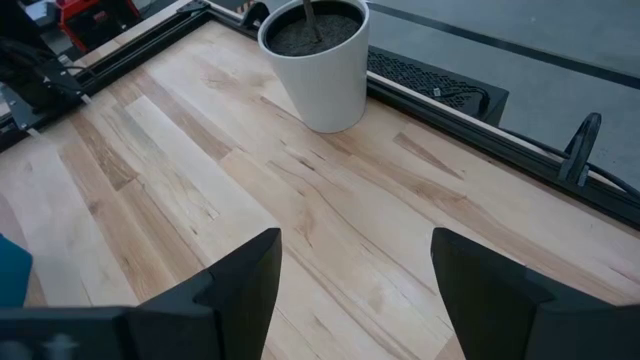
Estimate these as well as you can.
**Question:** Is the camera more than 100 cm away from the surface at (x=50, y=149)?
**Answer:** No.

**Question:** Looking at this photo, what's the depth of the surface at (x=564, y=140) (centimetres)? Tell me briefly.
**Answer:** About 136.6 cm from the camera.

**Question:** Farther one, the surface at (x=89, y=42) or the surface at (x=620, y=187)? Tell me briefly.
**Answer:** The surface at (x=89, y=42) lies farther out.

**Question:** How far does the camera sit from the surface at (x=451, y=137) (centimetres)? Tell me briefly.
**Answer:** Maybe 41.9 cm.

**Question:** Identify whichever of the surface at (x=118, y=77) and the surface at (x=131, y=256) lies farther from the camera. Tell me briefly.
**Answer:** I'd go with the surface at (x=118, y=77).

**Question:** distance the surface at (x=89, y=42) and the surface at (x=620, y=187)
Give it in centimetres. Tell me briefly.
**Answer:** Just about 340.7 cm.

